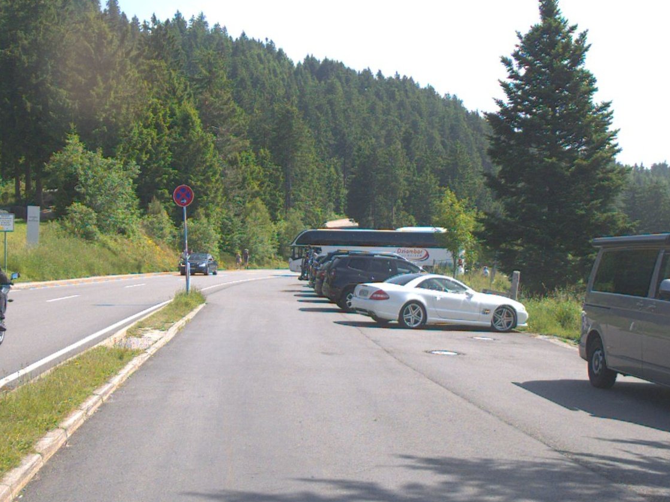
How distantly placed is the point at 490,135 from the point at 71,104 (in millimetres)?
45241

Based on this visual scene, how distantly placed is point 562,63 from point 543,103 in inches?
76.1

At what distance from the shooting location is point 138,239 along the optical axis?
253ft

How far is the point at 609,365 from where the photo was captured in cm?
1344

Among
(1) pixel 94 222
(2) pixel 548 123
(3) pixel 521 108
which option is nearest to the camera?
(2) pixel 548 123

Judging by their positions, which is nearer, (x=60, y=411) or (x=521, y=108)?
(x=60, y=411)

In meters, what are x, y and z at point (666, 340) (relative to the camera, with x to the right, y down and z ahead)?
(3.79, 0.99, 11.48)

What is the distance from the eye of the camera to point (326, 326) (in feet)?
73.1

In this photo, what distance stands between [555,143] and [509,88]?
3.47 m

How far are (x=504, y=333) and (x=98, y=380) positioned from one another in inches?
566

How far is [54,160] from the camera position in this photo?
68.4m

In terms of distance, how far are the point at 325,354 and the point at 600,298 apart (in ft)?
15.1

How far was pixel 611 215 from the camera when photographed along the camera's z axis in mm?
36256

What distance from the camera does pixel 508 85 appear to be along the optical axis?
39213mm

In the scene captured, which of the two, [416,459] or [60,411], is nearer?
[416,459]

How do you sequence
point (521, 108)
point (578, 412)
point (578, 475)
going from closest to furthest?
point (578, 475)
point (578, 412)
point (521, 108)

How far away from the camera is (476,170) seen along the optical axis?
123 feet

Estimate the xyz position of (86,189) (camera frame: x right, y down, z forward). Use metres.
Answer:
(-17.48, -4.11, 67.08)

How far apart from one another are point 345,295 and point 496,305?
5068mm

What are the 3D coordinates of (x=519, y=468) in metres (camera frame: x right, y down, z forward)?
(1.36, 1.53, 7.30)

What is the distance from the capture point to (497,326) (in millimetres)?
24506

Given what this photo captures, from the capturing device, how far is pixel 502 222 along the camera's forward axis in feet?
124
